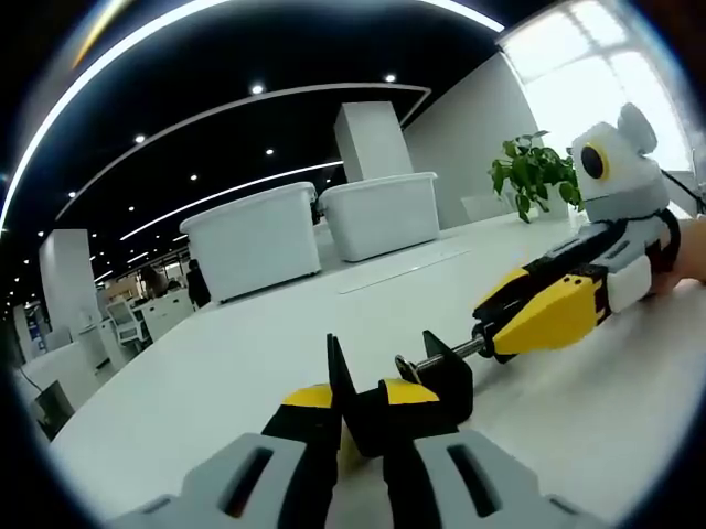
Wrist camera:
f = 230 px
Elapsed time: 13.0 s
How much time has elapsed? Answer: The elapsed time is 13.0 s.
Estimate how far from the lens the point at (447, 356) is. Answer: 3.8 inches
At what distance from the camera does the potted plant at (535, 171) appear? Answer: 22.1 inches
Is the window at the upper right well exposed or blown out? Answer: The window is blown out to bright white.
what depth is the white desk at (221, 376) at Answer: 7.5 inches
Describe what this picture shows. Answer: A wide-angle view from a gripper shows its black and yellow fingers near a metal rod on a second yellow, black and white device, over a white table with two white bins and a green plant in an office.
